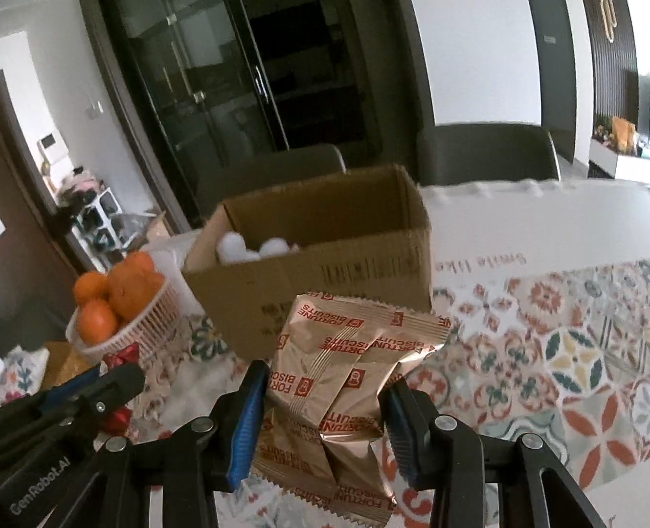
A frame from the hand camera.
- depth reading for point column 114, row 141: 134.2 cm
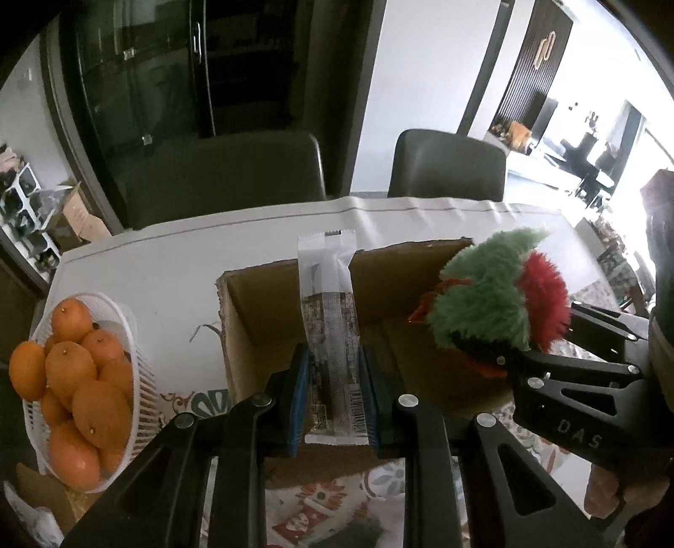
- depth reading for point column 181, row 115: 87.8 cm
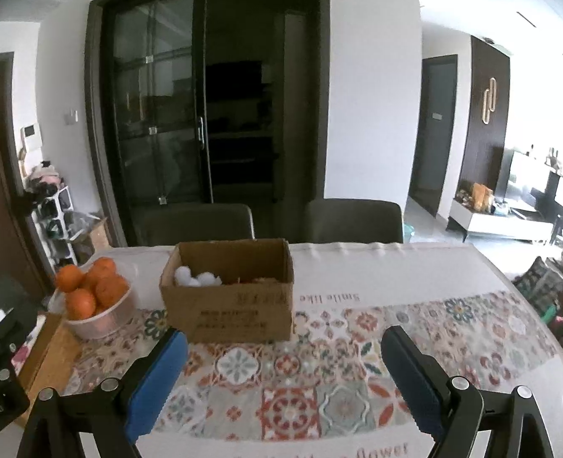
- depth reading for point column 460, row 149: 226.6 cm
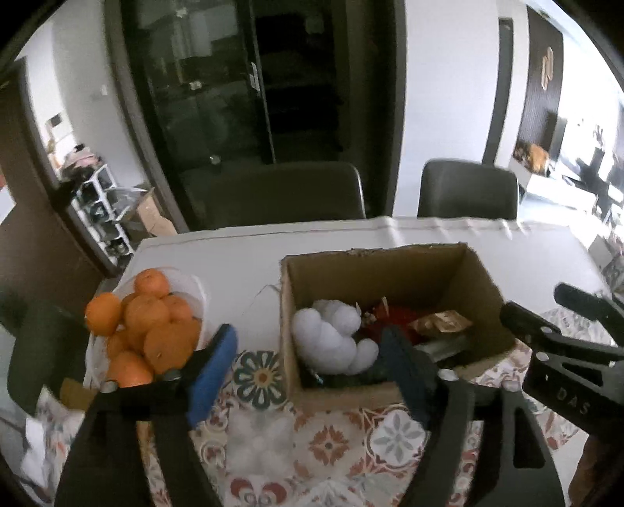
- depth reading for point column 155, row 154: 120.0 cm
